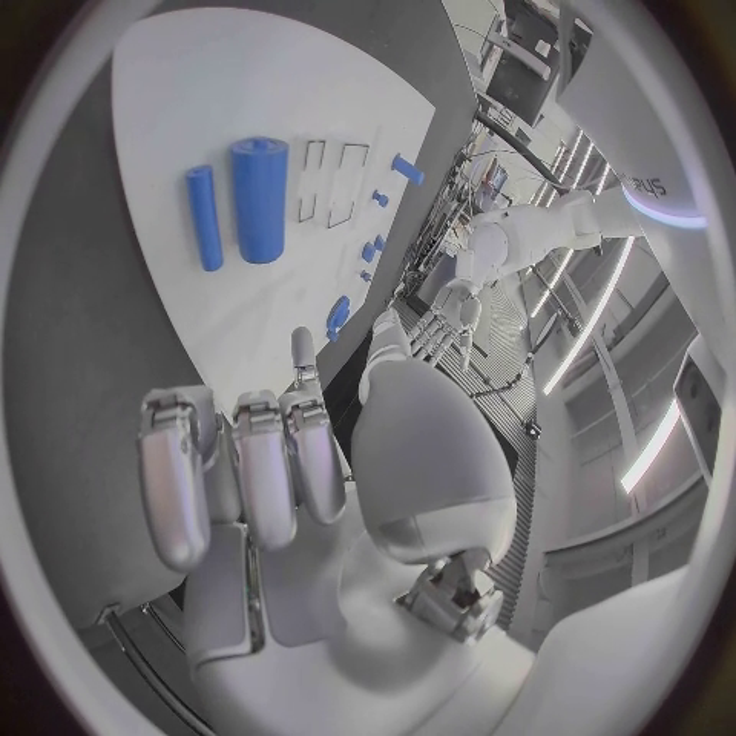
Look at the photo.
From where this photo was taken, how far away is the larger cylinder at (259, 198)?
Depth: 0.089 m.
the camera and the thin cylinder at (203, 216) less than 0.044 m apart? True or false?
False
